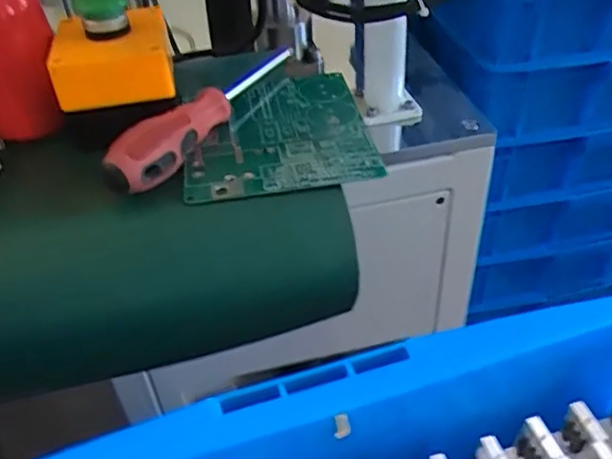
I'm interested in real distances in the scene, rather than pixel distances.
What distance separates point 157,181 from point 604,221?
0.818 meters

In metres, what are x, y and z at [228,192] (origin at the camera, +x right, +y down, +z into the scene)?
(-0.046, -0.022, 0.377)

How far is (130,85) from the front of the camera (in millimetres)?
404

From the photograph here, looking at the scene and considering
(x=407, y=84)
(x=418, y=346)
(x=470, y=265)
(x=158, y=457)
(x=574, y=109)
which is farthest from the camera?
(x=574, y=109)

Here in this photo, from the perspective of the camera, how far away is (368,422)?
335 millimetres

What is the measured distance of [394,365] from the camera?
1.133 feet

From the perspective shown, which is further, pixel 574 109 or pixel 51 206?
pixel 574 109

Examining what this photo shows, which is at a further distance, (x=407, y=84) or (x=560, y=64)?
(x=560, y=64)

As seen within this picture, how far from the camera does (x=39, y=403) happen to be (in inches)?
15.46

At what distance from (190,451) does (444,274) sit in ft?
1.509

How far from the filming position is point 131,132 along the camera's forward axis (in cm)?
36.2

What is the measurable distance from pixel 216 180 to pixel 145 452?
0.160 m

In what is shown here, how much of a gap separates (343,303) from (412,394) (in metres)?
0.087

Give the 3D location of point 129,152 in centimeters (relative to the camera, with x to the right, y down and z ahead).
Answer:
(-9.8, -4.2, 34.8)

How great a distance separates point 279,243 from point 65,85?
173mm

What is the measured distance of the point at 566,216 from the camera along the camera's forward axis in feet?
3.120

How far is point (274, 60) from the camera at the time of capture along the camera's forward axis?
1.580 feet

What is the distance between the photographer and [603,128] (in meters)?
0.857

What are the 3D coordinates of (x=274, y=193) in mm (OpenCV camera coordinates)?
(-19, -21, 374)

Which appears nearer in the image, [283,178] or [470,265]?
[283,178]

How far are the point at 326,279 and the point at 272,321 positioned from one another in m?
0.044

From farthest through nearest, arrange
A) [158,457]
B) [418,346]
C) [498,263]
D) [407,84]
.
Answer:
[498,263]
[407,84]
[418,346]
[158,457]

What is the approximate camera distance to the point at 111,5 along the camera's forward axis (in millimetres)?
406
